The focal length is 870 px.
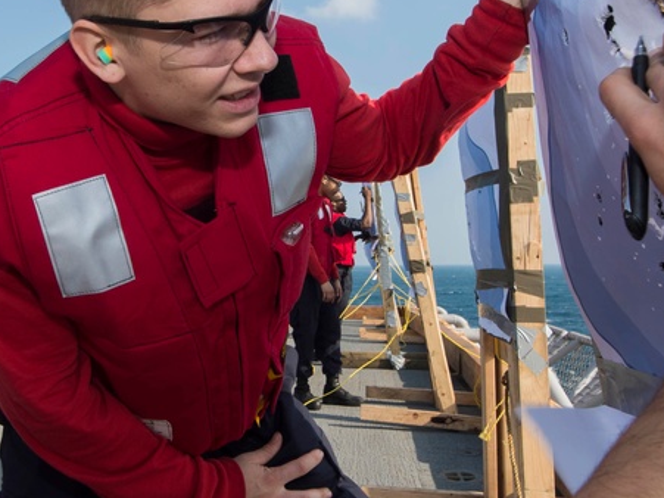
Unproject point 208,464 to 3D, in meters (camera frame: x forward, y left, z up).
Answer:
(2.04, 0.29, -0.51)

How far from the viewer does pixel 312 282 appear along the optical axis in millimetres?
7303

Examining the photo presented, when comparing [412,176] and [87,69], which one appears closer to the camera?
[87,69]

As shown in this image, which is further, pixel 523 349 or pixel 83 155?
pixel 523 349

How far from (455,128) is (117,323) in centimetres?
98

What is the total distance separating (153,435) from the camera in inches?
76.9

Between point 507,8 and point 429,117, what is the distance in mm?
362

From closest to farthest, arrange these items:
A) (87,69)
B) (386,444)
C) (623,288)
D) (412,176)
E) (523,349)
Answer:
(623,288)
(87,69)
(523,349)
(386,444)
(412,176)

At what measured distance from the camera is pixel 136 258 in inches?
70.4

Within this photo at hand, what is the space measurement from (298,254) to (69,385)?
2.06 feet

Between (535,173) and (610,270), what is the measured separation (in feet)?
6.13

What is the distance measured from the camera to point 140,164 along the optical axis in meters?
1.83

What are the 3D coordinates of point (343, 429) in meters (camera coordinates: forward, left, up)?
(6.82, -0.07, -1.39)

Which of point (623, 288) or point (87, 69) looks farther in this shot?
point (87, 69)

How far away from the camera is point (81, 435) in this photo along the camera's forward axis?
1.83 metres

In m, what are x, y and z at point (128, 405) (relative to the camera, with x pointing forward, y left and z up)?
(2.04, 0.49, -0.38)

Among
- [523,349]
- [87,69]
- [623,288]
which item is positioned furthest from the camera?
[523,349]

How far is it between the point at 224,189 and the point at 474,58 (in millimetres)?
591

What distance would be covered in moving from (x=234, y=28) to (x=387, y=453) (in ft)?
15.6

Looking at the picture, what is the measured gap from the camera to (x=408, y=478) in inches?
217

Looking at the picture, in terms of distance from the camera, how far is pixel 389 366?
10313 mm

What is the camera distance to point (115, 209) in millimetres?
1765

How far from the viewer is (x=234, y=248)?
6.24 feet
